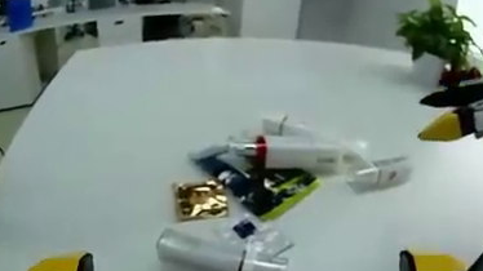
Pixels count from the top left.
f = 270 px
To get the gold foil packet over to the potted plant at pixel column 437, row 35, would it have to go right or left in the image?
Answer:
right
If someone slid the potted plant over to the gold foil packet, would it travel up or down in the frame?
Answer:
down
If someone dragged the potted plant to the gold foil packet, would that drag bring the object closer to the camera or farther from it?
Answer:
closer
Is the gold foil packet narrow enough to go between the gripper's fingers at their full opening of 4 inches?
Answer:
Yes
